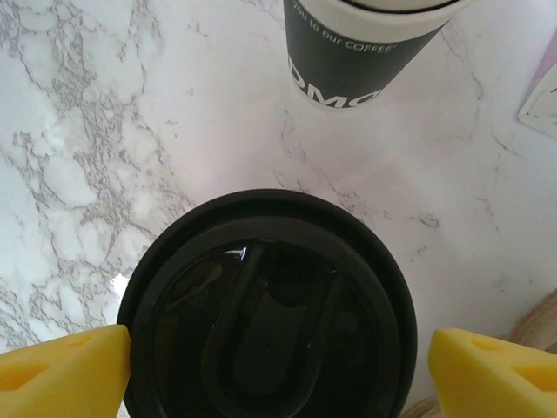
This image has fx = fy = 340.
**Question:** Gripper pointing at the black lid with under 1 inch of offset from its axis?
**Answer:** Yes

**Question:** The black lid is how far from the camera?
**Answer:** 3.5 inches

